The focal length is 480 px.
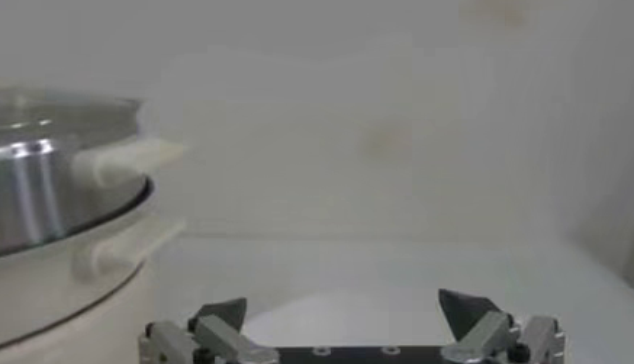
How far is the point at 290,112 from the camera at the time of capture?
0.65m

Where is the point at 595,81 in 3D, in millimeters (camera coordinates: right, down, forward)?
(372, -133, 633)

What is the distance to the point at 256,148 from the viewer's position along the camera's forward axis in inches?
26.10

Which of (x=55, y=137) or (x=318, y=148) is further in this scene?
(x=318, y=148)

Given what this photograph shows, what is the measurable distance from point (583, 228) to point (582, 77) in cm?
21.6

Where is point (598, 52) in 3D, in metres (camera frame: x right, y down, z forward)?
(0.370, -0.170, 0.624)

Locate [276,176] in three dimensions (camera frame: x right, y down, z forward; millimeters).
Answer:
(-57, -8, 671)

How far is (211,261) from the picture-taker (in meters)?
0.61

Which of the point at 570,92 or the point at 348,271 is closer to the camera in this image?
the point at 348,271

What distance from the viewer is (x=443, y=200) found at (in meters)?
0.68

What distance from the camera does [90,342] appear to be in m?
0.33

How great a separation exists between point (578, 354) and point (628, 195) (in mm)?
392

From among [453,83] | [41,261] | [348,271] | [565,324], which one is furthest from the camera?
[453,83]

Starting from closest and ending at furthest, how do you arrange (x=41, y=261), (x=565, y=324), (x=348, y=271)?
(x=41, y=261) → (x=565, y=324) → (x=348, y=271)

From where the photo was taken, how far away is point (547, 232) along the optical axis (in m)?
0.69

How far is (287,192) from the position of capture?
0.68 meters

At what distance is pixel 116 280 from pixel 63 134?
11.2 centimetres

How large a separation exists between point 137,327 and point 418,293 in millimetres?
290

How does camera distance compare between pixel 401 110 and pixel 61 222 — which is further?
pixel 401 110

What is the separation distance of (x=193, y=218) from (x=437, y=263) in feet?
1.13

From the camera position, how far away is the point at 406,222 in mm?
683

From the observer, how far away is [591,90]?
0.64 metres

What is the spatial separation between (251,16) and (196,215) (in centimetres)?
28.4
